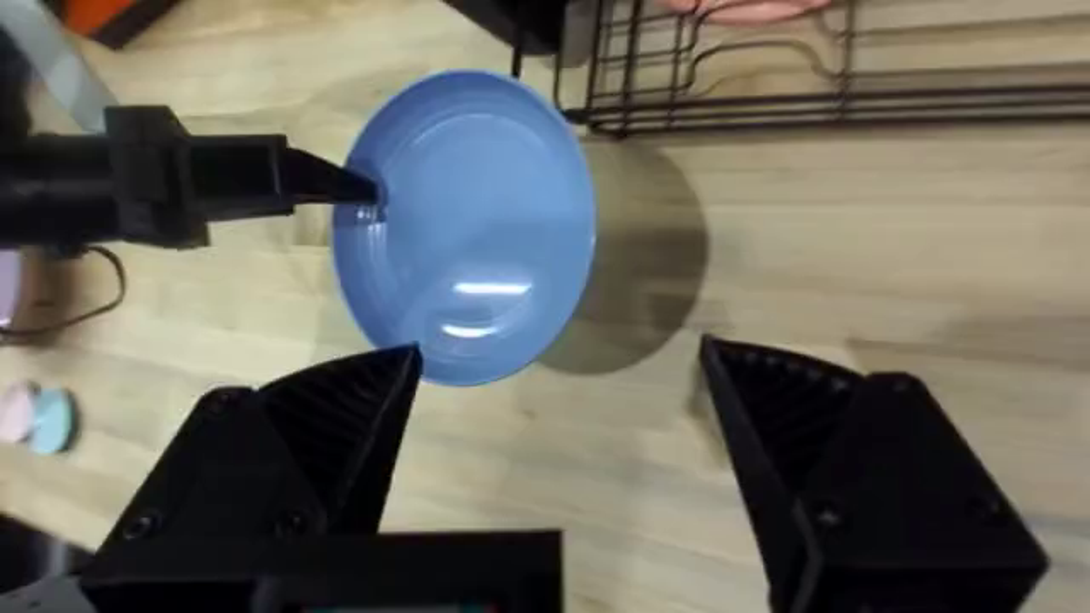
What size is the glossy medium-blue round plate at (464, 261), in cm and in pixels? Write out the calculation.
Actual span ≈ 17.0 cm
Edge pixels: (464, 72), (464, 383)
Span in pixels = 383 - 72 = 311 px
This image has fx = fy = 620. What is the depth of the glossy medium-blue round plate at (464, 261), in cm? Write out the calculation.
Depth = focal length * actual span / span in pixels = 620 * 17.0 / 311 = 33.9 cm
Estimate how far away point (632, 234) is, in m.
0.453
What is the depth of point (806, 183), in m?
0.405
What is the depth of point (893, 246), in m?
0.379
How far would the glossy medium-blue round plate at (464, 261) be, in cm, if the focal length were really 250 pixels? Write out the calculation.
Depth = focal length * actual span / span in pixels = 250 * 17.0 / 311 = 13.7 cm
